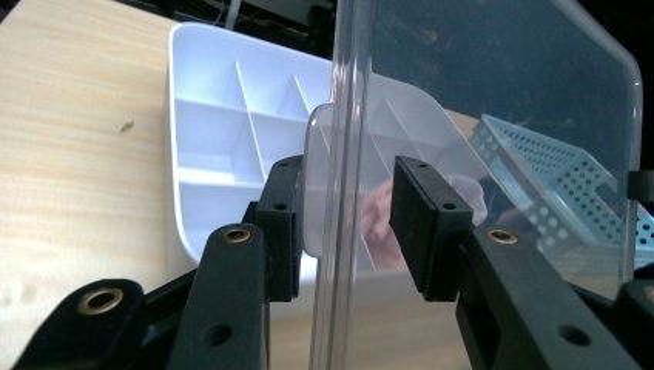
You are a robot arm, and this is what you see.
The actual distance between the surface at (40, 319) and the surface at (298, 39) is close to 2.077 m.
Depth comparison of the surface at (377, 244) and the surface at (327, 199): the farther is the surface at (377, 244).
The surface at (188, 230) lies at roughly 0.242 m from the camera.
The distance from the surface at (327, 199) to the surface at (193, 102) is 0.201 m.
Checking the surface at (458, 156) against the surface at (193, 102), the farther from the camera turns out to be the surface at (193, 102).
